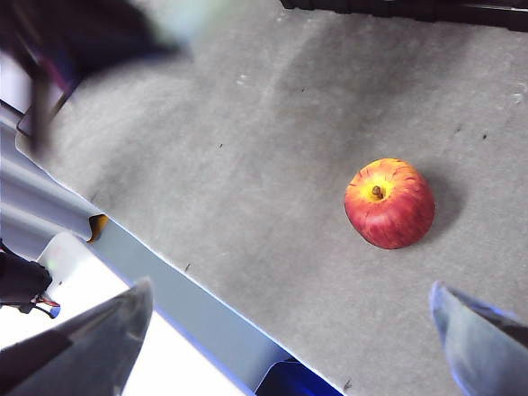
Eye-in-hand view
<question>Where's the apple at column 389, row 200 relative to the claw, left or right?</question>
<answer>My answer: right.</answer>
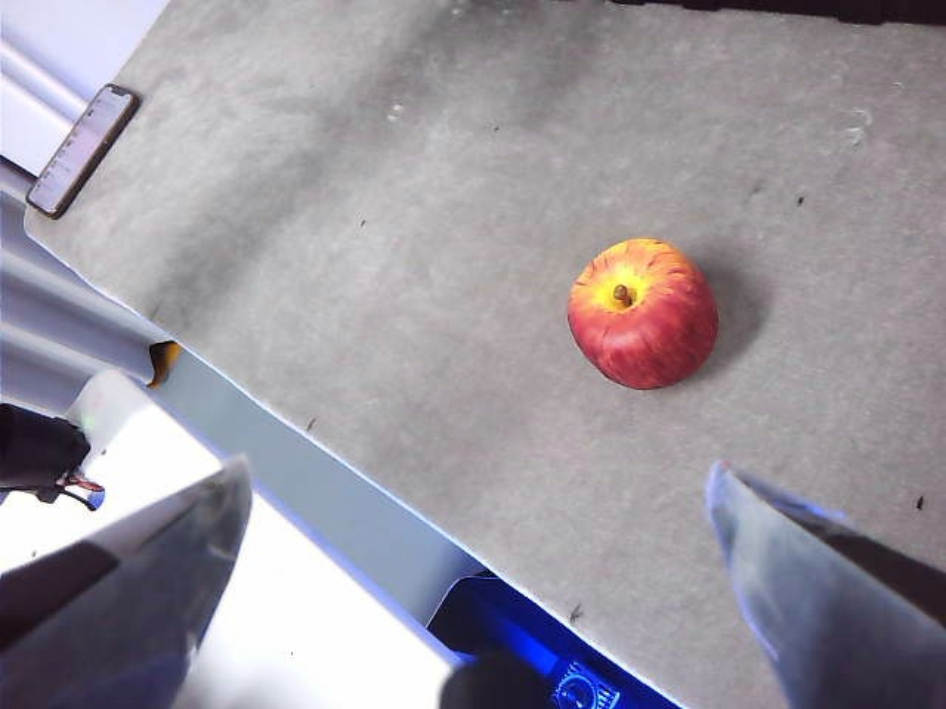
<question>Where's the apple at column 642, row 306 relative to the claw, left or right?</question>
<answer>My answer: right.</answer>
